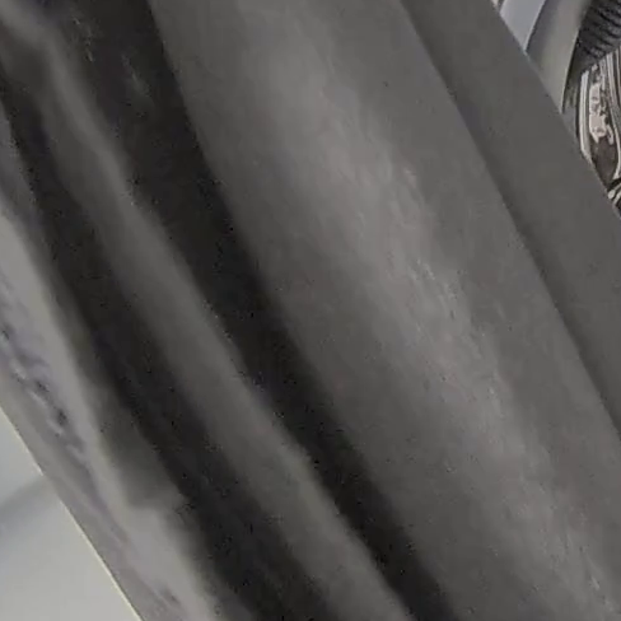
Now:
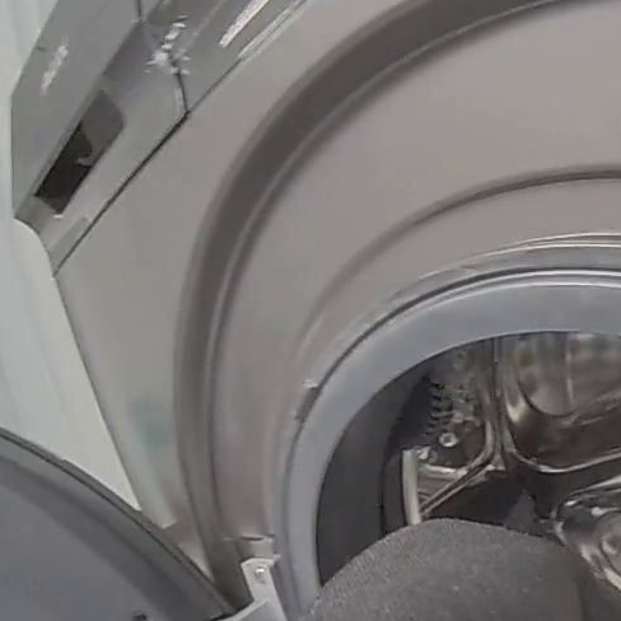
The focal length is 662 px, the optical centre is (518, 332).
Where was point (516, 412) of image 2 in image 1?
out of view
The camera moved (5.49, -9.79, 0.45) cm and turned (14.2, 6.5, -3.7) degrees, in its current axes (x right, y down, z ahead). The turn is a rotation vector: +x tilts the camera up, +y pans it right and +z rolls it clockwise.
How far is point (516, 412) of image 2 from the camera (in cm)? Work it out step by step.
Match in image 1: out of view, so can't triangulate
Depth by eye ≈ 58.2 cm
